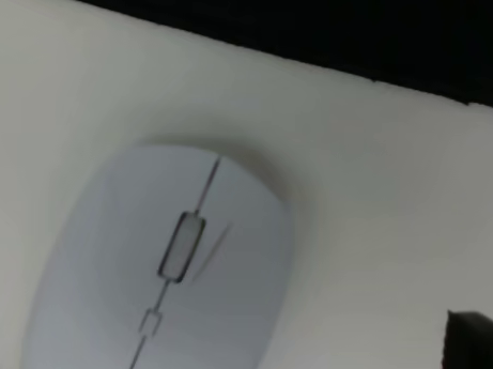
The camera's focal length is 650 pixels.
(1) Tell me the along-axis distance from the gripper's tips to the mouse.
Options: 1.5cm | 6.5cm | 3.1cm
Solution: 6.5cm
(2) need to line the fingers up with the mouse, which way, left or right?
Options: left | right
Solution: left
